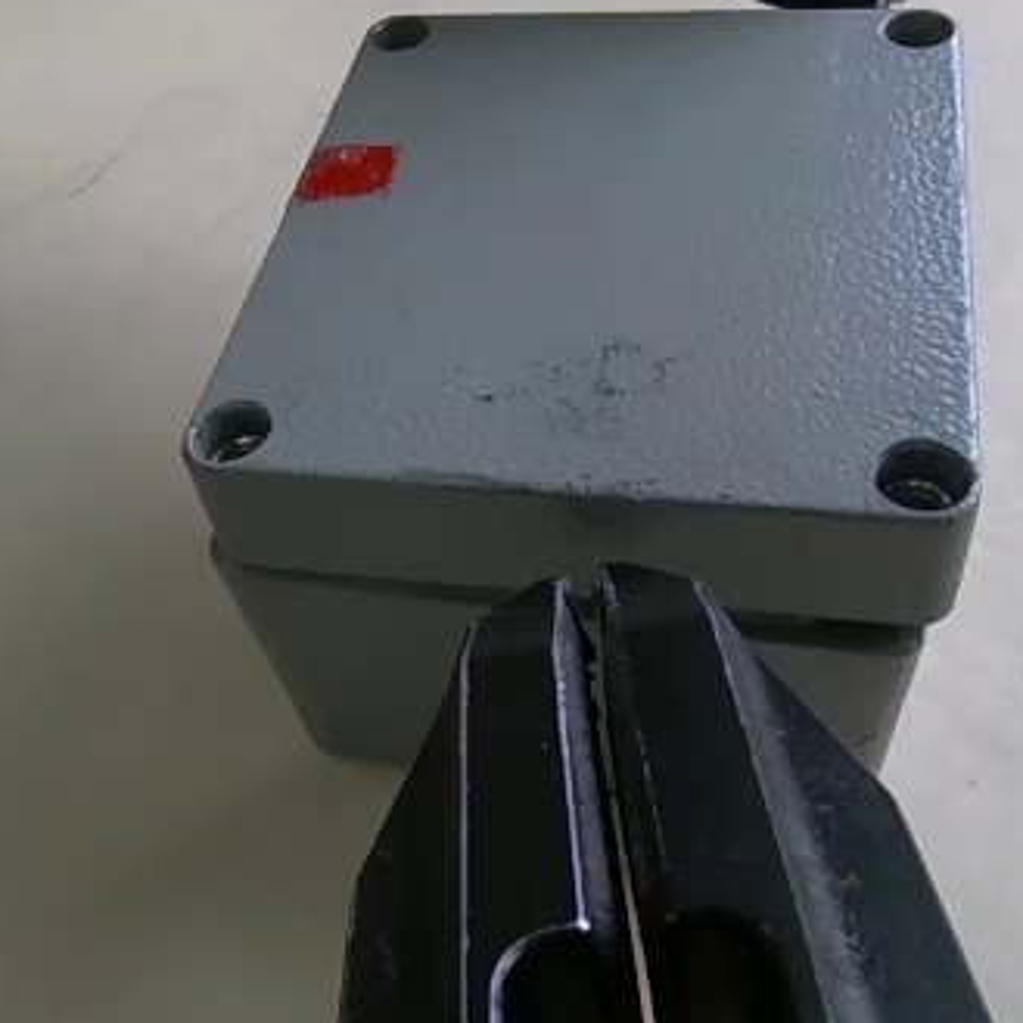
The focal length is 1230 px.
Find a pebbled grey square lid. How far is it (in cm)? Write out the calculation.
Pixel: (611, 290)
Edge pixels: (237, 318), (971, 318)
Size in pixels = 971 - 237 = 734 px
Real size ≈ 6.8 cm
Distance = focal length × real size / size in pixels = 1230 × 6.8 / 734 = 11.4 cm
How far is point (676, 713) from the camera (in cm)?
7.8
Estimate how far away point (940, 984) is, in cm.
6.2
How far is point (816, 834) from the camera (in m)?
0.067
